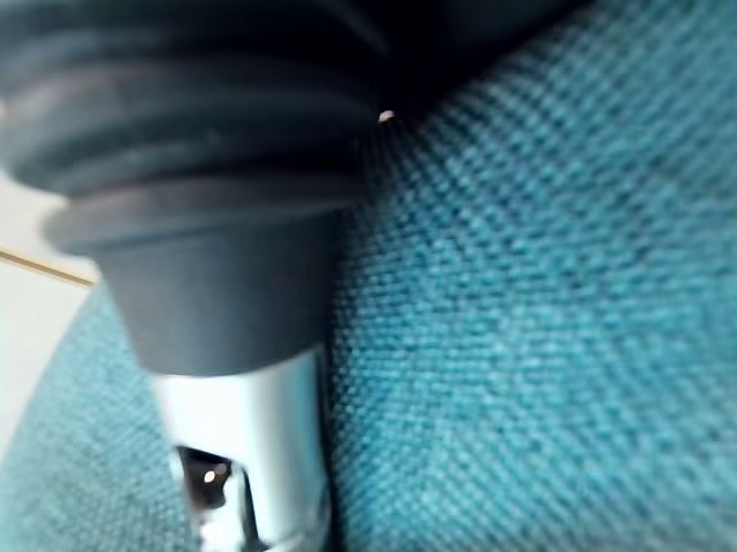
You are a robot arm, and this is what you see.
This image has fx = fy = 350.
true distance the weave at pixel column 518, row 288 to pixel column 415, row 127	36 millimeters
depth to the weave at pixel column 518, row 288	54 millimeters
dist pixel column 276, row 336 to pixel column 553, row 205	49 millimeters
